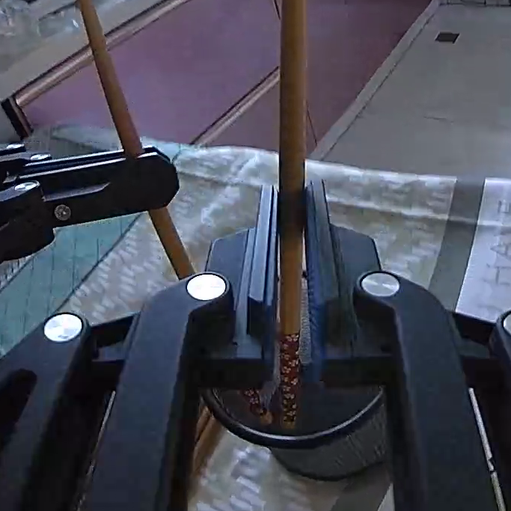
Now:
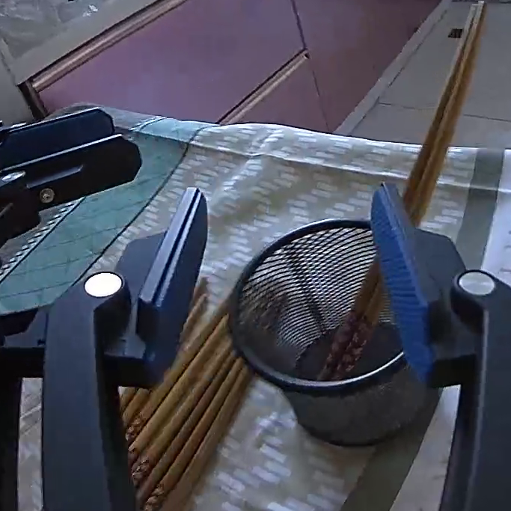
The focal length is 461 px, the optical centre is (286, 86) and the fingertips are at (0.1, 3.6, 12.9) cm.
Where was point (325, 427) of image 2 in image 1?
[297, 461]
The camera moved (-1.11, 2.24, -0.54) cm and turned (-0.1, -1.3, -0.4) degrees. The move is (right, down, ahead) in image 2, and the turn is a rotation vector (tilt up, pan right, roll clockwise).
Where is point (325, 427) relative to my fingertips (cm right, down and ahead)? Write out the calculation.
In image 1: (297, 461)
Lens distortion: too large to triangulate
Depth by eye ≈ 18.1 cm
Right of the camera ≈ 1.9 cm
Down from the camera ≈ 16.8 cm
From the fingertips = (right, down, depth) - fingertips = (1.9, 16.8, 18.1) - (0.1, 3.6, 12.9) = (1.8, 13.2, 5.2) cm
Between the fingers? no
